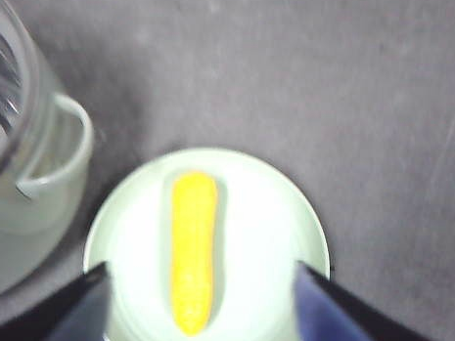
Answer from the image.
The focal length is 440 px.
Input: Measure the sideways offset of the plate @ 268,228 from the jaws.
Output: 5.8 centimetres to the right
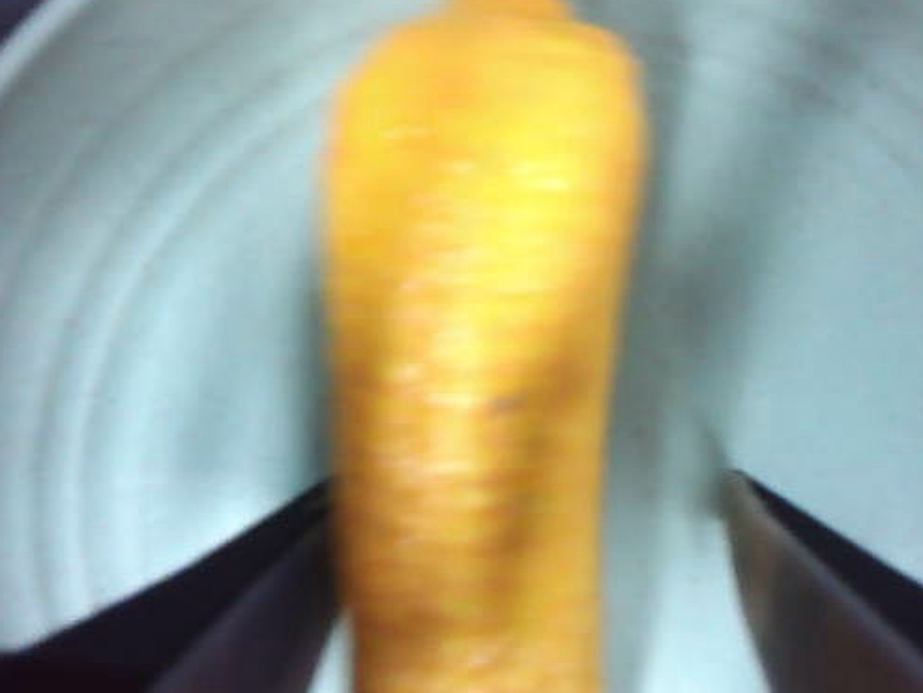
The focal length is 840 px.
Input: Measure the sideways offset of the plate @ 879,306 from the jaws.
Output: 5.3 centimetres to the right
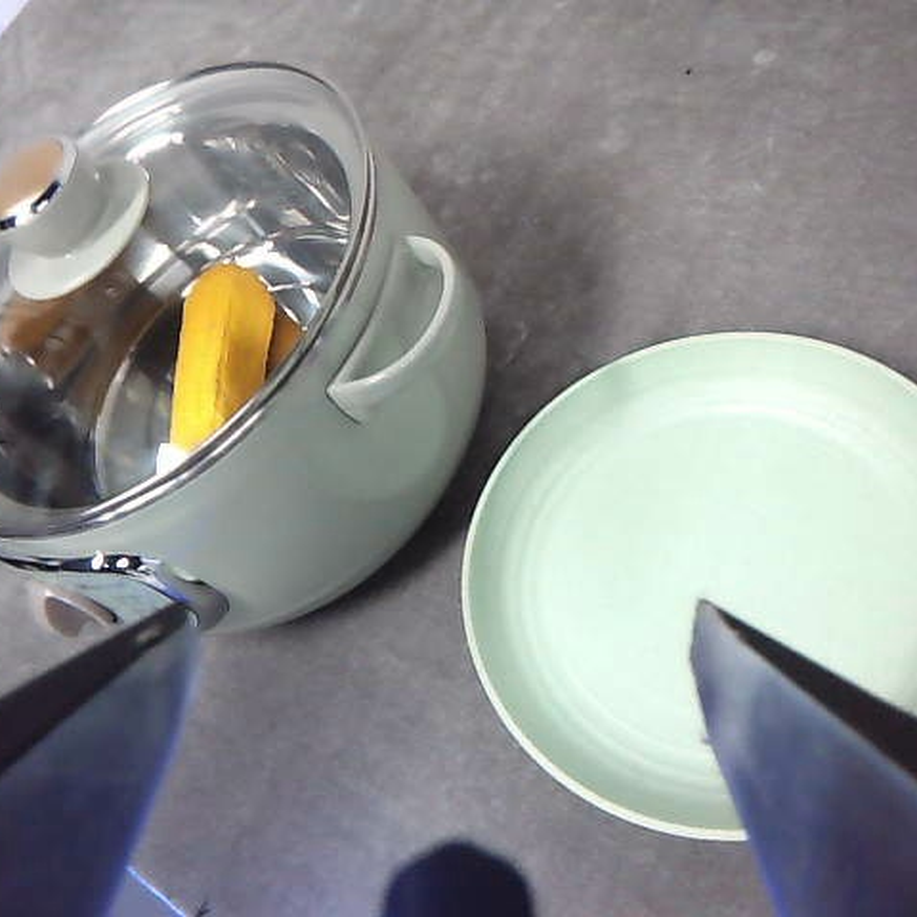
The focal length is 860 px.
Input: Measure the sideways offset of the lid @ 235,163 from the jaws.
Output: 10.5 centimetres to the left
